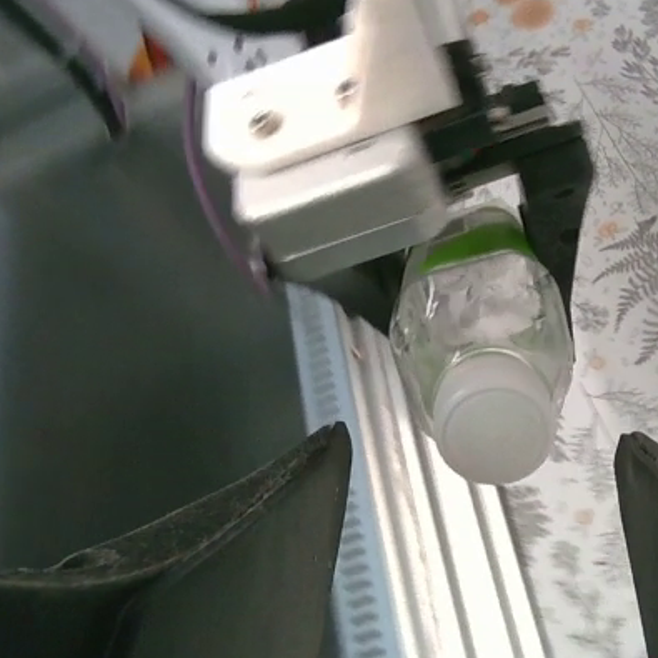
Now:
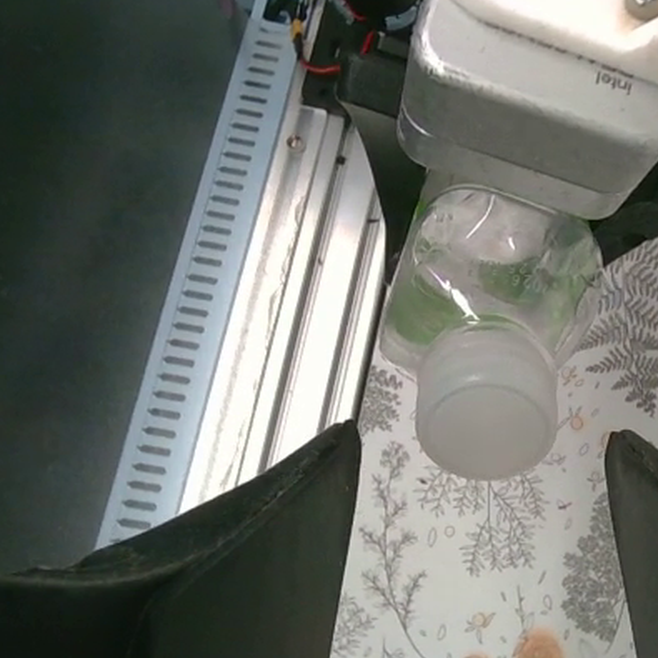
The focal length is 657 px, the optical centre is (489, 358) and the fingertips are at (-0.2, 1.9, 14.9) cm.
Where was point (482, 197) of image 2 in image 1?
[419, 284]
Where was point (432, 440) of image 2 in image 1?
[455, 462]
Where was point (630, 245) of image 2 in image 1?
[577, 244]
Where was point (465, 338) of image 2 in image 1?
[450, 376]
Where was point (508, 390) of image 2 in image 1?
[488, 391]
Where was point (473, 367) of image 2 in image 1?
[455, 389]
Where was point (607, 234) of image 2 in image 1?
[545, 245]
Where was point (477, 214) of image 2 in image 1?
[423, 296]
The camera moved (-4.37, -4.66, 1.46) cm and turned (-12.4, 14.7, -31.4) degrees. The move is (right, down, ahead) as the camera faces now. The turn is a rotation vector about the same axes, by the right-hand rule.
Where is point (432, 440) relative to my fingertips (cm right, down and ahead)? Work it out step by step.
Match in image 1: (455, 462)
Lens distortion: small
With the camera's turn undone = (455, 462) rotated by (12.4, -14.7, 31.4) degrees = (275, 245)
Disparity in y = 245 − 440 = -195 px
Pixels from centre = 245 − 358 = -113 px
Depth = (focal length × move down − pixels from centre × move ahead) / disparity = (657 × (-4.66) − (-113) × 1.46) / (-195) = (-3061.62 − (-164.98)) / (-195) = -2896.64 / (-195) = 14.9 cm
Right of the camera = (x − centre x) × depth / focal length = (432 − 489) × 14.9 / 657 = -1.3 cm
Down from the camera = (y − centre y) × depth / focal length = (440 − 358) × 14.9 / 657 = 1.9 cm
From the fingertips = (right, down, depth) − fingertips = (-1.3, 1.9, 14.9) − (-0.2, 1.9, 14.9) = (-1.1, 0.0, 0.0) cm
Would the fingertips close on that exact spot? yes
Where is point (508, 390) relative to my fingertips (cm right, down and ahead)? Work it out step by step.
Match in image 1: (488, 391)
Lens distortion: small
With the camera's turn undone = (488, 391) rotated by (12.4, -14.7, 31.4) degrees = (344, 200)
Disparity in y = 200 − 390 = -190 px
Pixels from centre = 200 − 358 = -158 px
Depth = (focal length × move down − pixels from centre × move ahead) / disparity = (657 × (-4.66) − (-158) × 1.46) / (-190) = (-3061.62 − (-230.68)) / (-190) = -2830.94 / (-190) = 14.9 cm
Right of the camera = (x − centre x) × depth / focal length = (508 − 489) × 14.9 / 657 = 0.4 cm
Down from the camera = (y − centre y) × depth / focal length = (390 − 358) × 14.9 / 657 = 0.7 cm
From the fingertips = (right, down, depth) − fingertips = (0.4, 0.7, 14.9) − (-0.2, 1.9, 14.9) = (0.6, -1.2, 0.0) cm
Would the fingertips close on that exact spot? maybe
